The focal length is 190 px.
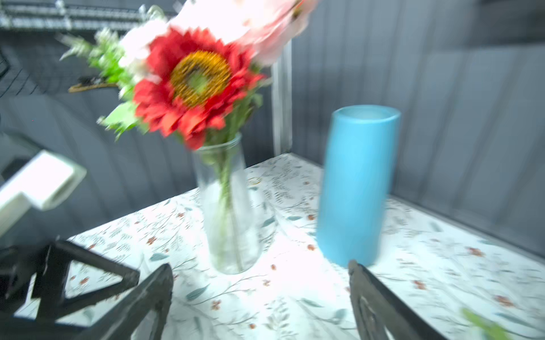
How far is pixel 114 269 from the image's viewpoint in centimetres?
19.0

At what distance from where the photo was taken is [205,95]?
15.2 cm

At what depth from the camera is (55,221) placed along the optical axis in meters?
0.43

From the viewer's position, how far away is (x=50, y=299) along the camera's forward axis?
0.554 ft

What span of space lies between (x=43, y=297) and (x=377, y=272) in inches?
15.19

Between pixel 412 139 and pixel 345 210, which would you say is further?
pixel 412 139

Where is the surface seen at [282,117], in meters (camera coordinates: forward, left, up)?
(0.694, -0.073, 0.163)

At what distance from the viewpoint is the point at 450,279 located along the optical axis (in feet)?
0.88

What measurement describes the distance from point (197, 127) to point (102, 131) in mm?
430

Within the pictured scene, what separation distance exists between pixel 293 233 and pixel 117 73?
33.7cm

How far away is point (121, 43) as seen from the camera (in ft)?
0.55

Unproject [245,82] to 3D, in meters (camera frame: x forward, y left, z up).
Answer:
(0.147, 0.013, 0.060)

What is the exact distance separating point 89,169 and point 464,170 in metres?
0.77

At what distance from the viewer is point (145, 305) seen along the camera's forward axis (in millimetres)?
72

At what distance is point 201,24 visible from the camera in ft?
0.54

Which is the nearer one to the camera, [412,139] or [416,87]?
[416,87]

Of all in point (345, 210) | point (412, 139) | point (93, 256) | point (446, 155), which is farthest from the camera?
point (412, 139)

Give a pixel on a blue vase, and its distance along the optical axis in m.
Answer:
(354, 189), 0.238 m
